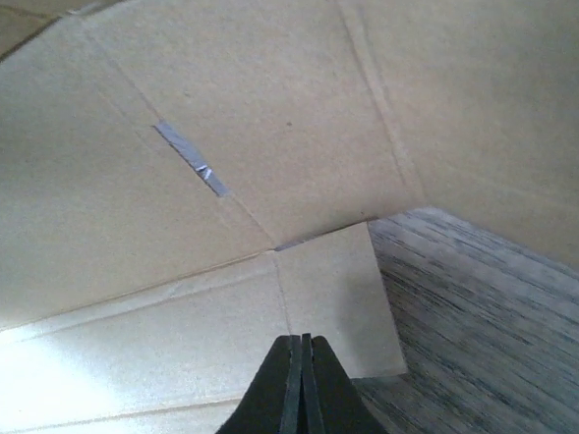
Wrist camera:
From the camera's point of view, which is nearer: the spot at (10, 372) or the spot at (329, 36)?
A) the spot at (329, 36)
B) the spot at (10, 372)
A

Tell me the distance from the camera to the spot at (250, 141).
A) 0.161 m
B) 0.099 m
B

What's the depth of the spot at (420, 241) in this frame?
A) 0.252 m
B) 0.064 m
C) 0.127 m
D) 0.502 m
C

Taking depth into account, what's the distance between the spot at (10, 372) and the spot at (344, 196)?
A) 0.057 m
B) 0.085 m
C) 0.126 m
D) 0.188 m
D

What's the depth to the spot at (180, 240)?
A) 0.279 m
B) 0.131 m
B

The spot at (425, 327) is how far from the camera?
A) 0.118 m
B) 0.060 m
A

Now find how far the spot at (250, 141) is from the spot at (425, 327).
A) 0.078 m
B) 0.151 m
A

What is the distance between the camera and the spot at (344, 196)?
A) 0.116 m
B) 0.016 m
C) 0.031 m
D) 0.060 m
A

